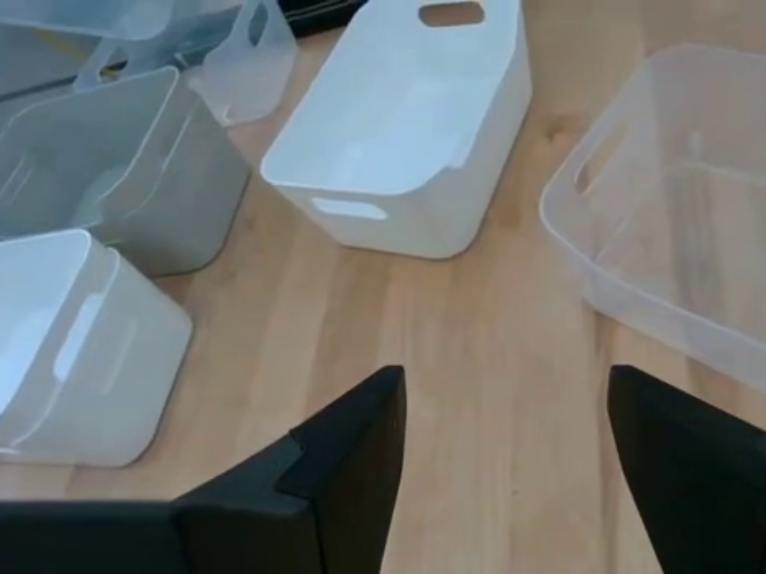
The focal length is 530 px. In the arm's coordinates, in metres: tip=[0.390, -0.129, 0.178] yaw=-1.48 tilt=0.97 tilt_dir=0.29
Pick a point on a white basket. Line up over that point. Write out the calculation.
White basket: at (761, 204)
Going straight down, the gripper lands at: (587, 543)
Error right in the picture: about 0.129 m
Error up in the picture: about 0.179 m
Picture right, in the arm's axes = (cos(yaw), sin(yaw)) = (cos(-1.48), sin(-1.48)) = (0.091, -0.996)
Picture up, in the arm's axes = (-sin(yaw), cos(yaw)) = (0.996, 0.091)
Move = error right * picture right + error up * picture up = 0.129 * (0.091, -0.996) + 0.179 * (0.996, 0.091) = (0.190, -0.112) m
Goal = tip + move = (0.390, -0.129) + (0.190, -0.112) = (0.580, -0.241) m
Distance to move = sqrt(0.190^2 + (-0.112)^2) = 0.221 m
Lined up before the move (within 0.02 m)? 0.221 >= 0.02, so no
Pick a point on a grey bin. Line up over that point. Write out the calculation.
Grey bin: at (143, 158)
Going straight down, the gripper lands at: (587, 543)
Error right in the picture: about -0.269 m
Error up in the picture: about 0.249 m
Picture right, in the arm's axes = (cos(yaw), sin(yaw)) = (cos(-1.48), sin(-1.48)) = (0.091, -0.996)
Picture up, in the arm's axes = (-sin(yaw), cos(yaw)) = (0.996, 0.091)
Move = error right * picture right + error up * picture up = -0.269 * (0.091, -0.996) + 0.249 * (0.996, 0.091) = (0.224, 0.291) m
Goal = tip + move = (0.390, -0.129) + (0.224, 0.291) = (0.614, 0.162) m
Distance to move = sqrt(0.224^2 + 0.291^2) = 0.367 m
Lined up before the move (within 0.02 m)? 0.367 >= 0.02, so no
